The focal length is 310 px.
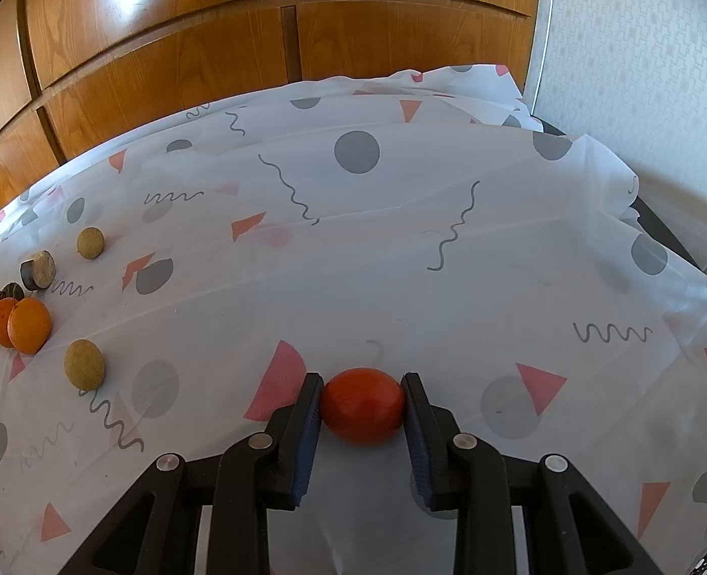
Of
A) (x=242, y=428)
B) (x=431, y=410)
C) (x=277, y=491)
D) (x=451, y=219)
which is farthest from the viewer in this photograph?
(x=451, y=219)

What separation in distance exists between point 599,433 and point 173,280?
0.24 meters

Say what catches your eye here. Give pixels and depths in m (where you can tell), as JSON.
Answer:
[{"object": "red fruit", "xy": [363, 405], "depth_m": 0.098}, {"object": "oranges", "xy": [22, 324]}]

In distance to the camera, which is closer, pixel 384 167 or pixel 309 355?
pixel 309 355

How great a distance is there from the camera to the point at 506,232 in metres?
0.18

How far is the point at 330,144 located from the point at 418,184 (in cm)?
6.6

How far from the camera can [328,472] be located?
10.0 centimetres

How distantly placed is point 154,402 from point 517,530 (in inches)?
6.64

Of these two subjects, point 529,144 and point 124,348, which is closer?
point 124,348

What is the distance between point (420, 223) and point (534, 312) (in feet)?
0.28

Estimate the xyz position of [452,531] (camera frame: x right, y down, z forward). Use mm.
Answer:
(35, 87, 81)

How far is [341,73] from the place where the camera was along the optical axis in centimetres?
34.5

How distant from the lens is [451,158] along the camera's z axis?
183 mm

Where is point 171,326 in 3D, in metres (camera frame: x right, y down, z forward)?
(-0.096, 0.020, 0.144)

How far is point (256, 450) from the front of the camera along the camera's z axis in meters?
0.07

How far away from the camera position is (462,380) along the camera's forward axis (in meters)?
0.12

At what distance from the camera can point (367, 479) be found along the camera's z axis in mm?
97

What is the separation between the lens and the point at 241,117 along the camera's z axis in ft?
0.82
